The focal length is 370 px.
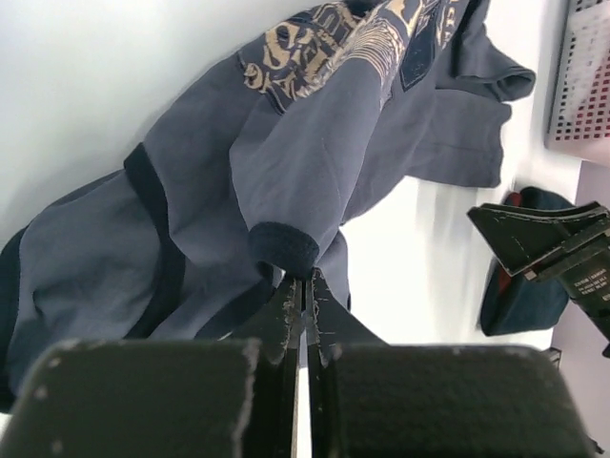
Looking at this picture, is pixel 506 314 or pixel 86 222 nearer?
pixel 86 222

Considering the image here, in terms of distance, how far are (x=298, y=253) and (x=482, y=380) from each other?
0.355 feet

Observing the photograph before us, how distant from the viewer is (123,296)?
22.6 cm

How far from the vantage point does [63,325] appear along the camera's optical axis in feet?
0.691

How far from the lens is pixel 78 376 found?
31 millimetres

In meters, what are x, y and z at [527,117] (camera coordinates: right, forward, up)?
(0.328, 0.547, 0.163)

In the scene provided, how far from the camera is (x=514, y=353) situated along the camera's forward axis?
0.032 meters

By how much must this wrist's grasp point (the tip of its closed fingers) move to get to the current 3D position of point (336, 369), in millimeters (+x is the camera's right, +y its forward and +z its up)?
(4, -115, 4)

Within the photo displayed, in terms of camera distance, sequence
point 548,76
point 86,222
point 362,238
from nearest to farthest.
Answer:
point 86,222 → point 362,238 → point 548,76

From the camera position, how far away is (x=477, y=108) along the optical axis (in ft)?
1.439

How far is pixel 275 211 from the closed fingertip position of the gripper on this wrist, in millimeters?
27

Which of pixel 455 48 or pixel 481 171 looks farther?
pixel 481 171

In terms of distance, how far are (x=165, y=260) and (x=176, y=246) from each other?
0.038ft

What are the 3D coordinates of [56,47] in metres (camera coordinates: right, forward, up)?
(-0.142, 0.206, 0.101)

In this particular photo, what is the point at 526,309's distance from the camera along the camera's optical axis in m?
0.571

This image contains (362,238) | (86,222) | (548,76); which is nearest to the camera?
(86,222)

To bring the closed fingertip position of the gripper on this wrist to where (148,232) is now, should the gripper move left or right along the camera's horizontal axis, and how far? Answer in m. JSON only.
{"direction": "left", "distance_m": 0.100}

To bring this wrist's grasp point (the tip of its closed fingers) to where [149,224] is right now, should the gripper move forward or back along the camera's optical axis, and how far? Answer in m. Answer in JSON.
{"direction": "forward", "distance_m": 0.083}

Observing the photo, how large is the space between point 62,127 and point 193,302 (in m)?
0.131

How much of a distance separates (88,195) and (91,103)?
0.056 metres

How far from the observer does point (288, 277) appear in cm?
12.8

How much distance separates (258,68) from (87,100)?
0.372ft

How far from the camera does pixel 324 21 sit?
0.287 metres

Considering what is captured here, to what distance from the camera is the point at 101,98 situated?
0.223 metres

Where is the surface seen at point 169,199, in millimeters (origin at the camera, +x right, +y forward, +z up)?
(-89, 234, 17)

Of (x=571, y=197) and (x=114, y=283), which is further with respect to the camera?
(x=571, y=197)

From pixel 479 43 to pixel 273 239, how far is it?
0.394 meters
